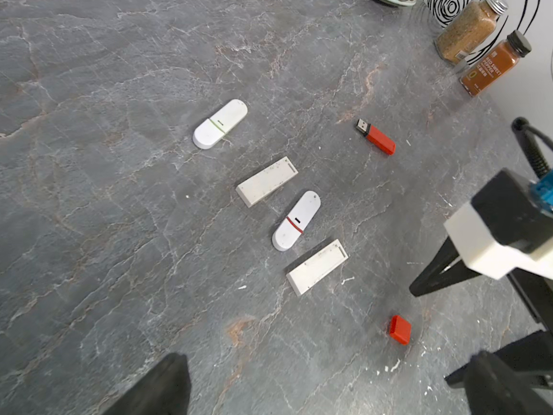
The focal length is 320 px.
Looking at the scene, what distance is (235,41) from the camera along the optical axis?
1.060 ft

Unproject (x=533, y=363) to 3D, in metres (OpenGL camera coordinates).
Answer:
(0.152, -0.086, -0.174)

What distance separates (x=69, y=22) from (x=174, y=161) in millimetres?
124

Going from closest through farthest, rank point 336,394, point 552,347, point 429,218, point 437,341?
point 552,347, point 336,394, point 437,341, point 429,218

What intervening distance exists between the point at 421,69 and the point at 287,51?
0.844ft

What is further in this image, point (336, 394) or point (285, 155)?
point (285, 155)

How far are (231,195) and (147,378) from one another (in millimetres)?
175

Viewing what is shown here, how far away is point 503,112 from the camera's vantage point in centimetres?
60.6

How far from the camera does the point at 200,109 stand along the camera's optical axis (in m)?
0.276

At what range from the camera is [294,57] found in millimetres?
353

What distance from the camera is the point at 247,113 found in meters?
0.295

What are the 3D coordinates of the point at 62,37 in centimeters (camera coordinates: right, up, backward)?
(-15.1, 11.5, -25.0)

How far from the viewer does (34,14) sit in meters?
0.248

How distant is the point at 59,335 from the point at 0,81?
151mm

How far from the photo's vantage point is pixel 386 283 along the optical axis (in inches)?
11.29

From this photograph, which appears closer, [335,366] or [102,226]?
[102,226]

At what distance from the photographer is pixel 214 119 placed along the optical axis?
0.878 ft

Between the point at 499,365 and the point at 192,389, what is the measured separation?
17.2 cm

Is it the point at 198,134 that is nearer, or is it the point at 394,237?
the point at 198,134

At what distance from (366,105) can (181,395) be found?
353mm

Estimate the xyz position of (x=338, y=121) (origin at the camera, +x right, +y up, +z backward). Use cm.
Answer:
(7.0, 9.0, -34.5)

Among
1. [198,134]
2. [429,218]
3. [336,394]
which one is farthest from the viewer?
[429,218]

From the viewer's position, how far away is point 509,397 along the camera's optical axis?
0.226 ft
